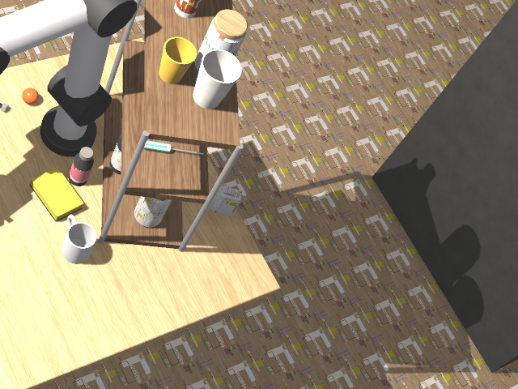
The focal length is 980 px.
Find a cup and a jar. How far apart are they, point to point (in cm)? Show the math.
Cup: at (176, 59), depth ~ 200.8 cm
Jar: at (223, 34), depth ~ 192.5 cm
Gap across the image ~ 10.6 cm
Depth gap = 200.8 - 192.5 = 8.3 cm
Straight-line distance = sqrt(gap across the image**2 + depth gap**2) = sqrt(10.6**2 + 8.3**2) = 13.5 cm
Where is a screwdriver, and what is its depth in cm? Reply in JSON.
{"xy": [163, 147], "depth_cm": 217.1}
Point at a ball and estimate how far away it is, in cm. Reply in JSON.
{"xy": [30, 96], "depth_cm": 239.2}
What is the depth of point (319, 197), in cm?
368.6
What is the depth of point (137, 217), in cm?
232.2
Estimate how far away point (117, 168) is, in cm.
236.7
